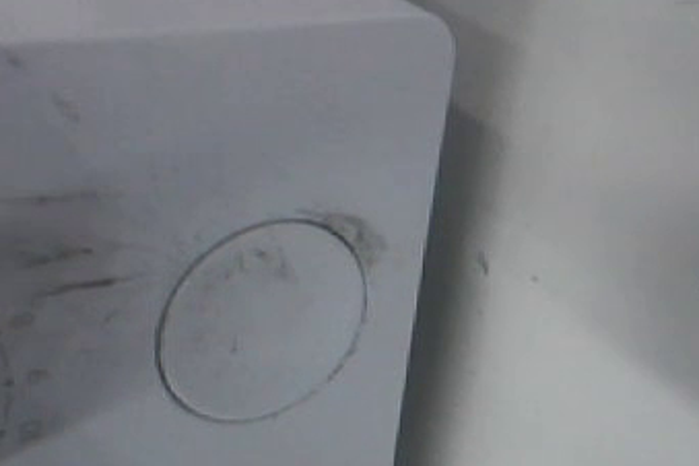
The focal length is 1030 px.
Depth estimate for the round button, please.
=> 16 cm
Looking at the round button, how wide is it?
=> 3 cm
